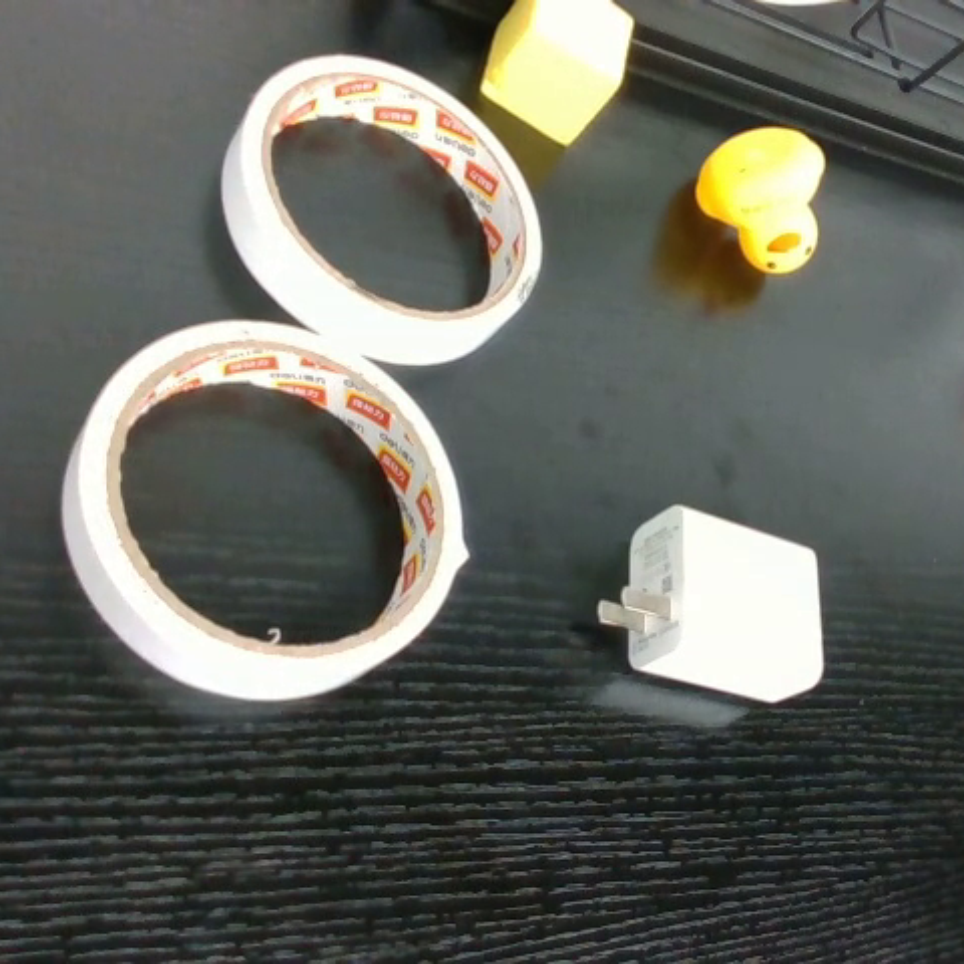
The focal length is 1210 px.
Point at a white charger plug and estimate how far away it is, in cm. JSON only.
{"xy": [721, 605], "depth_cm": 35.4}
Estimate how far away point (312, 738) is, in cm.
30.1
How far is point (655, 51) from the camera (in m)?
0.472
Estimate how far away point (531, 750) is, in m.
0.335
